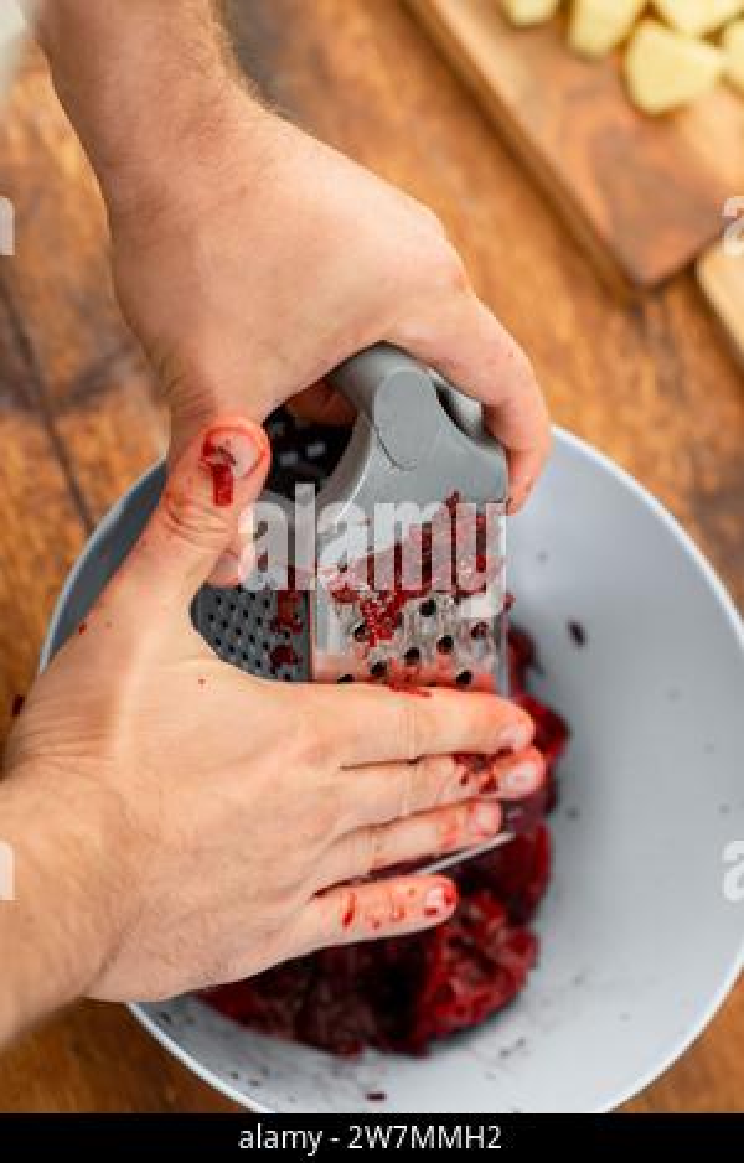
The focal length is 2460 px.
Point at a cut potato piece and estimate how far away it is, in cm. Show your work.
Location: (668, 68)
Edge pixels: (626, 65), (722, 70)
Span in the image = sqrt((722 - 626)^2 + (70 - 65)^2) = 96 px
Physical span: about 3.5 cm
Depth = focal length * physical span / span in the image = 2460 * 3.5 / 96 = 89.7 cm
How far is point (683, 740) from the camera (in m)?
0.803
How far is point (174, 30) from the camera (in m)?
0.707
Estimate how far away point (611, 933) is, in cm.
80.6
